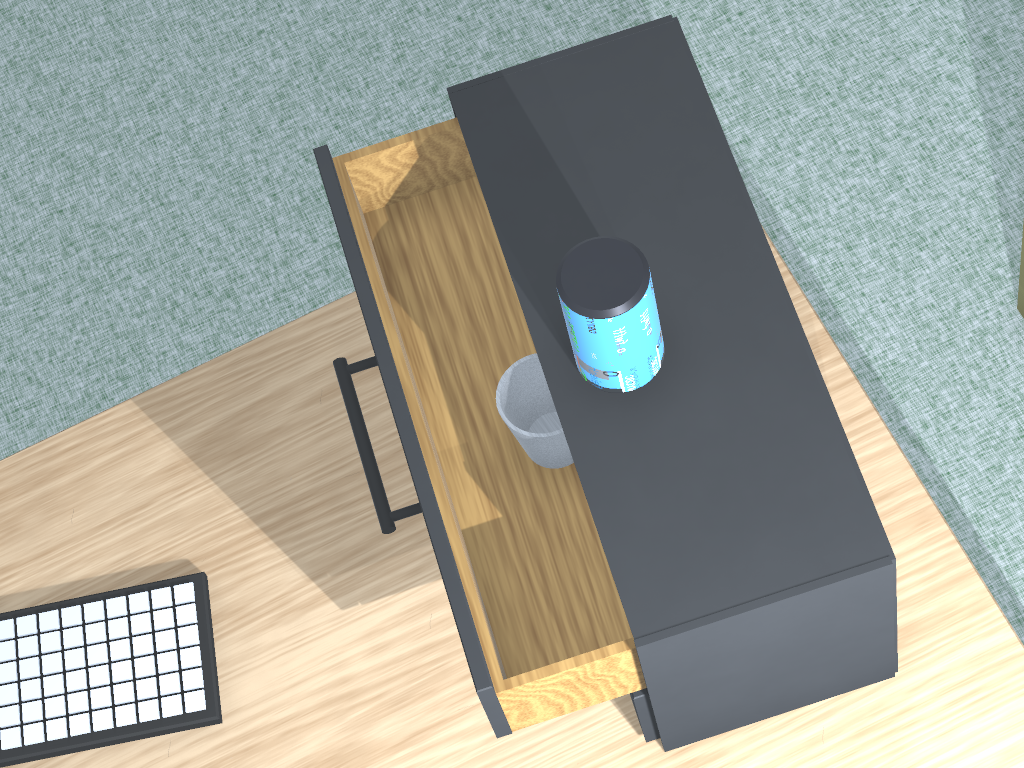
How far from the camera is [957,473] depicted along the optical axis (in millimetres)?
2701

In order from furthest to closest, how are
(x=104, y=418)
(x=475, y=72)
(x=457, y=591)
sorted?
(x=475, y=72)
(x=104, y=418)
(x=457, y=591)

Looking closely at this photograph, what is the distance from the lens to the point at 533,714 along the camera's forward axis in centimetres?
179.9

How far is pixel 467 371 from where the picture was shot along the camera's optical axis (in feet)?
6.424

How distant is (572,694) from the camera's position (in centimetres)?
178.8

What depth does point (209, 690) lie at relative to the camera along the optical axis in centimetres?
197.6

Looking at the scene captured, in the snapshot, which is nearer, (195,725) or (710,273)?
(710,273)

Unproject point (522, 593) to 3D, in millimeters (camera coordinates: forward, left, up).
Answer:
(1863, -8, -158)

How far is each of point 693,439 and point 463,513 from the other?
0.213 m

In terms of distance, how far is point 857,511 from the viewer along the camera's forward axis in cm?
174.1

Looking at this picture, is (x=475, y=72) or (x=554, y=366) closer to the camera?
(x=554, y=366)

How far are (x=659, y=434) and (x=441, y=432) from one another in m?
0.218

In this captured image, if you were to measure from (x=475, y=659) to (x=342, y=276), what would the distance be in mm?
1247

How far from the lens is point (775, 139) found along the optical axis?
293.2 cm

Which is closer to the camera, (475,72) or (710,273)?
(710,273)

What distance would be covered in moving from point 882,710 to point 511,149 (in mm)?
520

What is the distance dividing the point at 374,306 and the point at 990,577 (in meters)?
1.011

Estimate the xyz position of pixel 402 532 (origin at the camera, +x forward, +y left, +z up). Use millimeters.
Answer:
(2031, 90, -122)

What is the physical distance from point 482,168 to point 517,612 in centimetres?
34.6

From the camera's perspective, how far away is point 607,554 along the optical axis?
1.753 meters

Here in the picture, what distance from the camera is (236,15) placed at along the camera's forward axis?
3.133 meters

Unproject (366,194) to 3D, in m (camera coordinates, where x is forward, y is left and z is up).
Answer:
(2.018, 0.119, 0.155)

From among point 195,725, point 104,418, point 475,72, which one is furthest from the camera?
point 475,72
